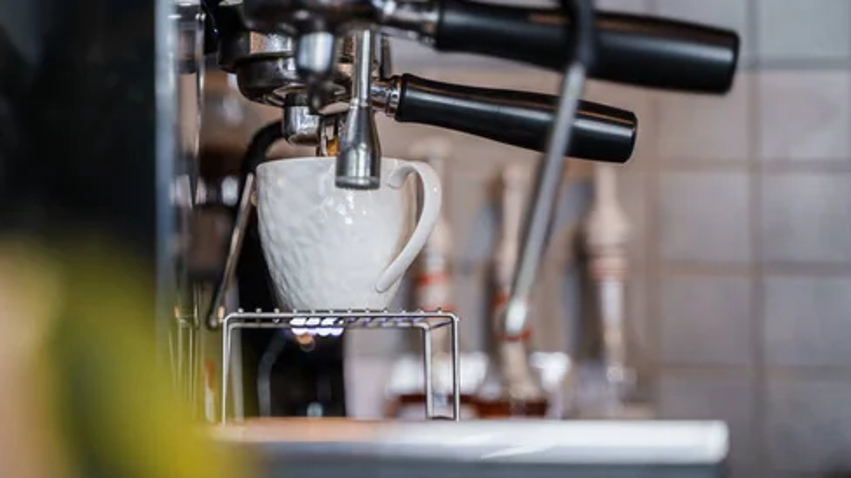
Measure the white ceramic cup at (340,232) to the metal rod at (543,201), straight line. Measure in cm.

Approx. 24.3cm

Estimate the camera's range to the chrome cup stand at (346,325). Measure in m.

Approx. 1.222m

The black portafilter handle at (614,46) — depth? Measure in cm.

Approx. 106.9cm

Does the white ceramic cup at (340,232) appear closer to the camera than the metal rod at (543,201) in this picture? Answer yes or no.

No

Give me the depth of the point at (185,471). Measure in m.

Approx. 0.974m

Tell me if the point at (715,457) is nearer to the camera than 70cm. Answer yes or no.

No

